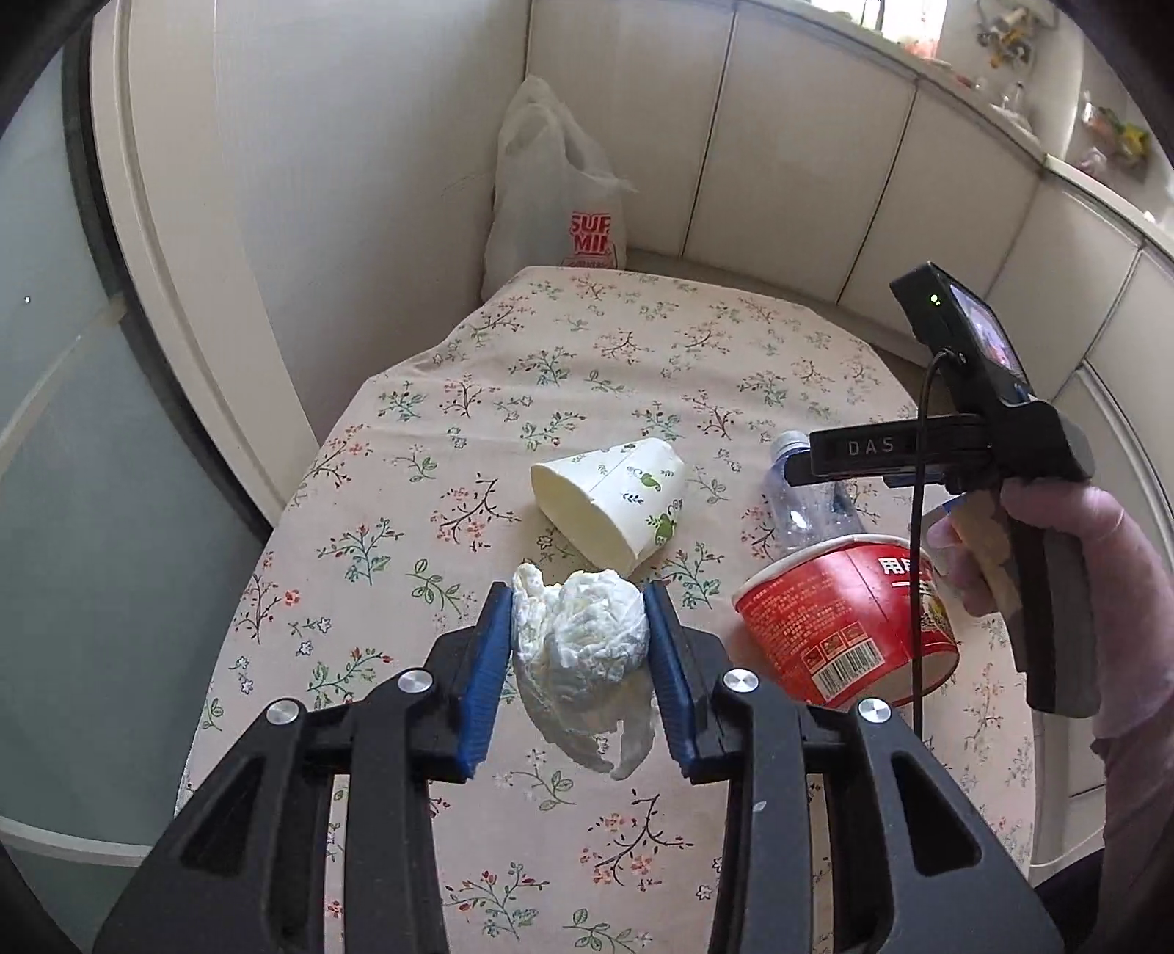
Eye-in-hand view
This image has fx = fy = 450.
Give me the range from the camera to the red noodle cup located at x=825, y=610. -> Roughly 19.5cm from the viewpoint.
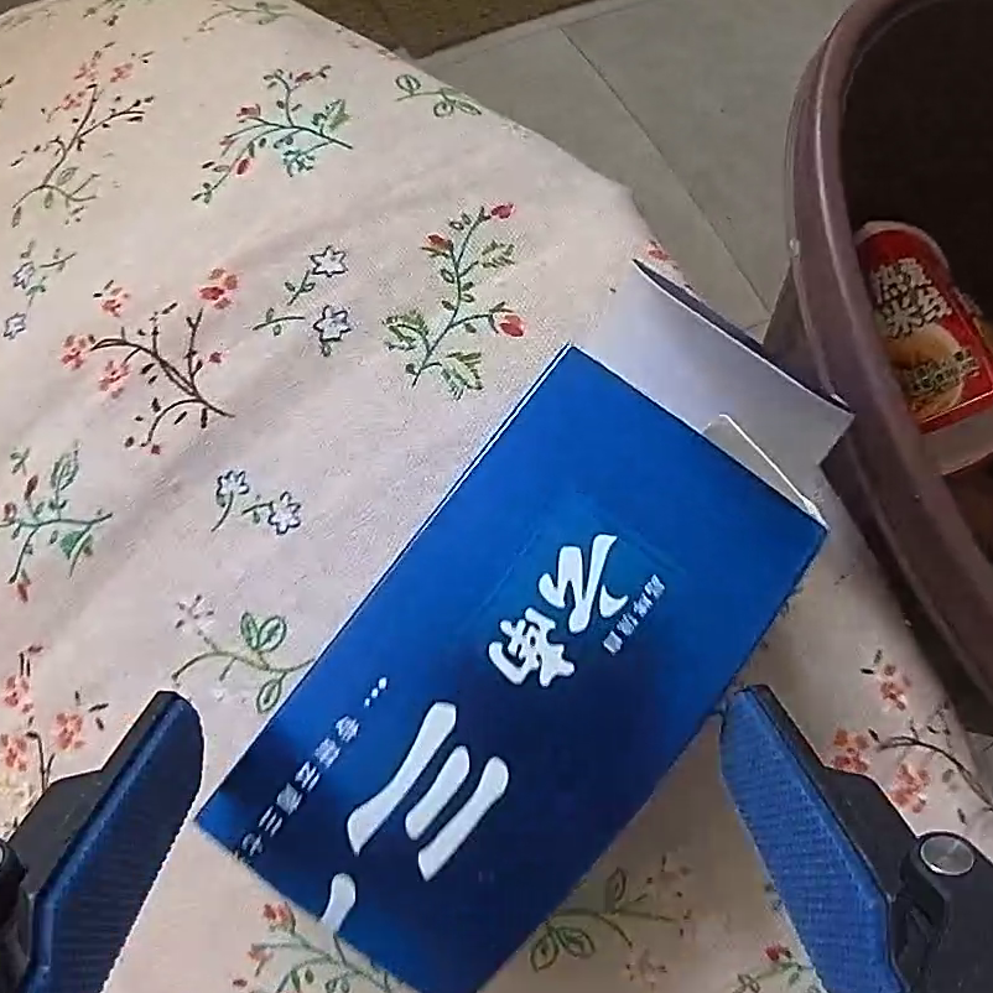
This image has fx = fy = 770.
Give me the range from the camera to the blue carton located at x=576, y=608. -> Roughly 11.8cm from the viewpoint.
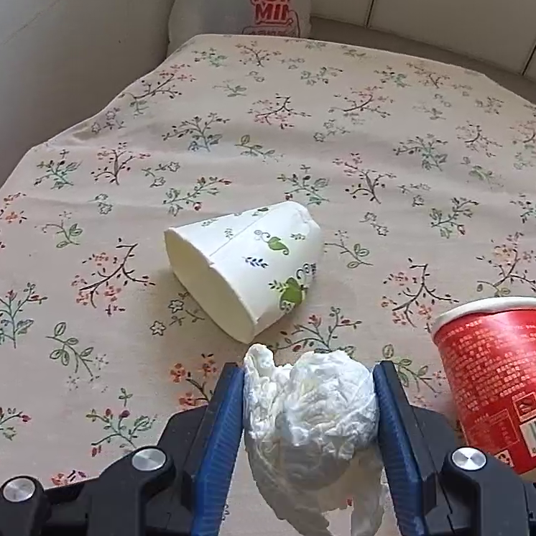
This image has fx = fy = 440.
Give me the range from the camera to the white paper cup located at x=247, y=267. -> Roughly 24.0cm from the viewpoint.
